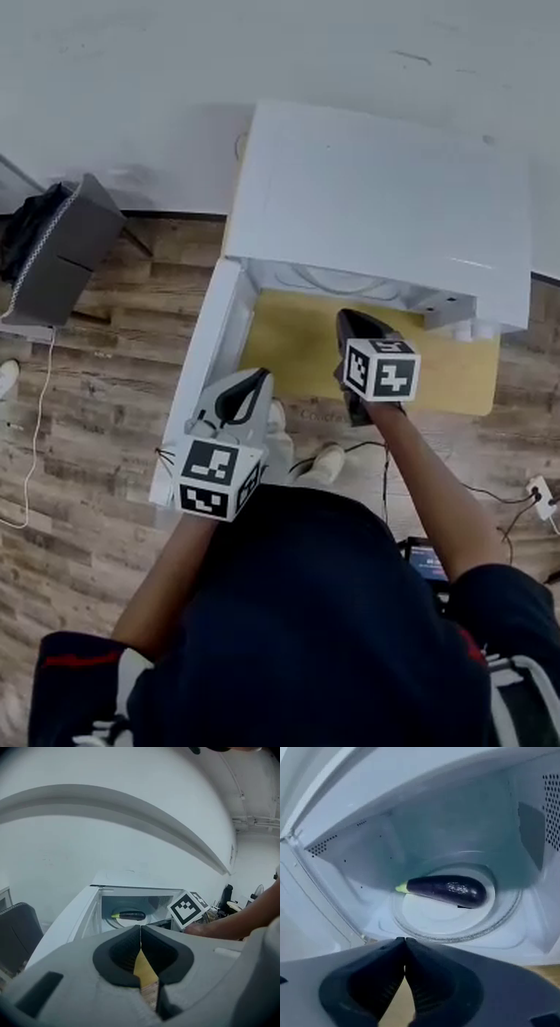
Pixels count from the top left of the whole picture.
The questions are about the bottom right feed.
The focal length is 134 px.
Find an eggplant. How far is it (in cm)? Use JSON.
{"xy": [446, 890], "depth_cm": 19.9}
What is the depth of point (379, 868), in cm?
31.7
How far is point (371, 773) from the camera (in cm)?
7.2
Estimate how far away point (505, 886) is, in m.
0.197
